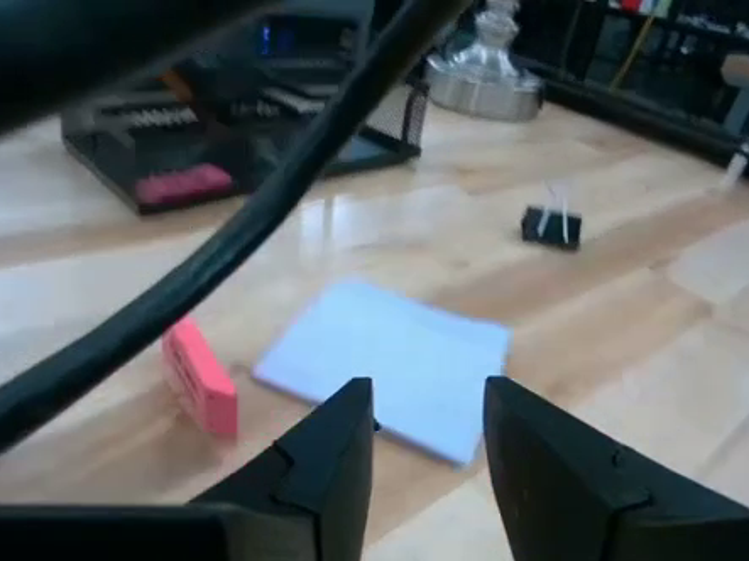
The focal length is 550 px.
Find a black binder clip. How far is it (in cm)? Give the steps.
Position in the image: (550, 227)
Edges: (523, 221), (580, 225)
Apparent size = sqrt((580 - 523)^2 + (225 - 221)^2) = 57 px
True size ≈ 3.4 cm
Distance = focal length * true size / apparent size = 550 * 3.4 / 57 = 32.8 cm
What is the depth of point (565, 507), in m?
0.069
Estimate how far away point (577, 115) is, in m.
0.616
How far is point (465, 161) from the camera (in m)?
0.417
